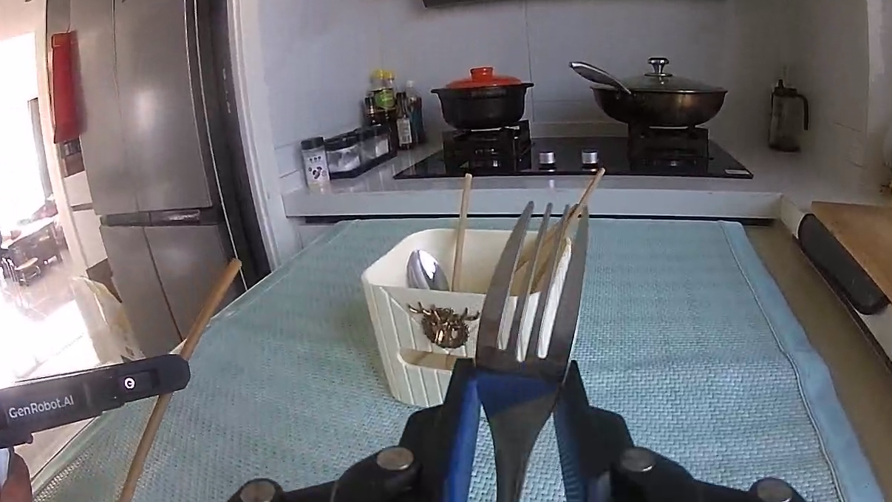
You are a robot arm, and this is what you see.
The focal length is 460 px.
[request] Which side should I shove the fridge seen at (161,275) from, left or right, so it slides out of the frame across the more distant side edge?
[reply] left
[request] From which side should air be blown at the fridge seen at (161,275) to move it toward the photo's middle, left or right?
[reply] left
